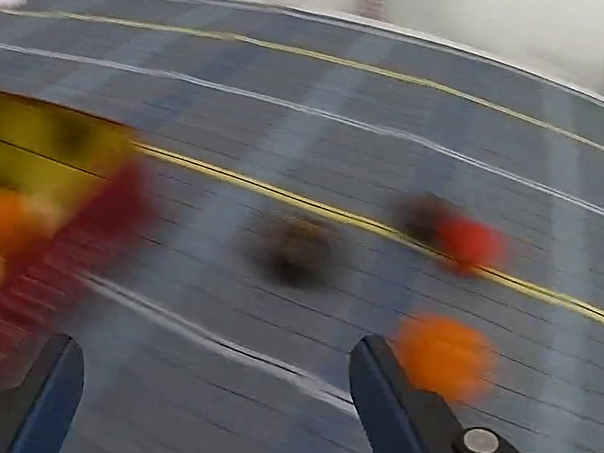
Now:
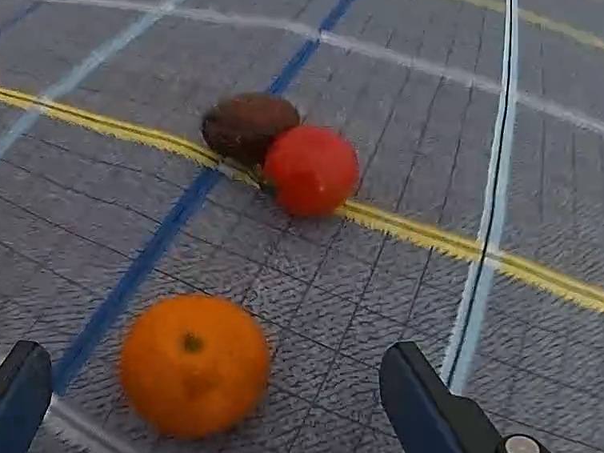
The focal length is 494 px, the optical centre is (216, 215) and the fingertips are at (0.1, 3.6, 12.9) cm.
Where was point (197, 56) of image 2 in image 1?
[359, 157]
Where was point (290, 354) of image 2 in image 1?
[502, 368]
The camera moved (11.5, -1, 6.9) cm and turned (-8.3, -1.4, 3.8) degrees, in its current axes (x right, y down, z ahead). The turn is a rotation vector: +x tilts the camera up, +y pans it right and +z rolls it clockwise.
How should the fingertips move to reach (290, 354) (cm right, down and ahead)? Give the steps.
In image 1: (502, 368)
Lens distortion: too large to triangulate
Depth ≈ 13.7 cm
Right of the camera ≈ 2.1 cm
Down from the camera ≈ 4.0 cm
Offset = (right, down, depth) - fingertips = (2.1, 4.0, 13.7) - (0.1, 3.6, 12.9) = (2.0, 0.4, 0.8) cm
Between the fingers? maybe
